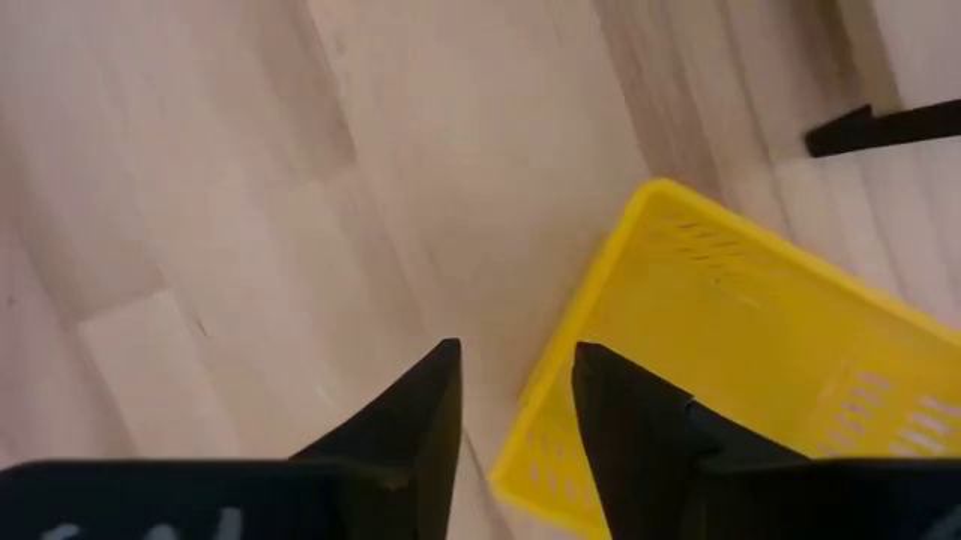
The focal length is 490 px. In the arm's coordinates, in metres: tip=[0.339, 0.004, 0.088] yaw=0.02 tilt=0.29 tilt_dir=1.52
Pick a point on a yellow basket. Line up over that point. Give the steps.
Yellow basket: pixel (805, 354)
Going straight down, the gripper lands at: (498, 298)
Offset right in the image ≈ 0.137 m
Offset up in the image ≈ -0.025 m
Image right, in the arm's axes = (cos(yaw), sin(yaw)) = (cos(0.02), sin(0.02)) = (1.000, 0.020)
Image up, in the arm's axes = (-sin(yaw), cos(yaw)) = (-0.020, 1.000)
Move = offset right * image right + offset up * image up = 0.137 * (1.000, 0.020) + (-0.025) * (-0.020, 1.000) = (0.138, -0.022) m
Target = tip + move = (0.339, 0.004) + (0.138, -0.022) = (0.477, -0.018) m
Length of the move = sqrt(0.138^2 + (-0.022)^2) = 0.140 m
Lined up before moving (within 0.02 m)? 0.140 >= 0.02, so no
